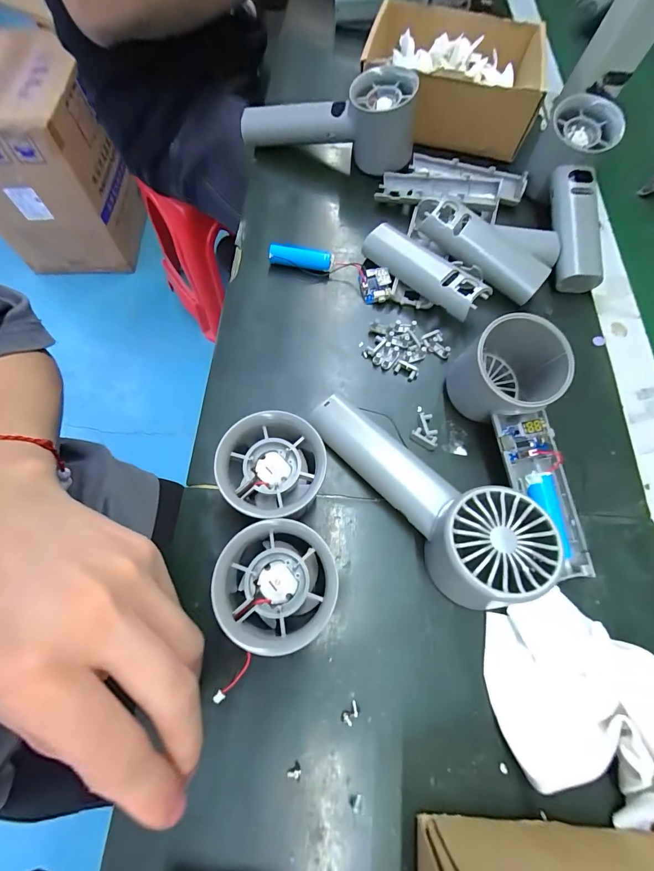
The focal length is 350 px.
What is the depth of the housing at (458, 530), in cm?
20.5
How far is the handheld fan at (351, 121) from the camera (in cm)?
33.8
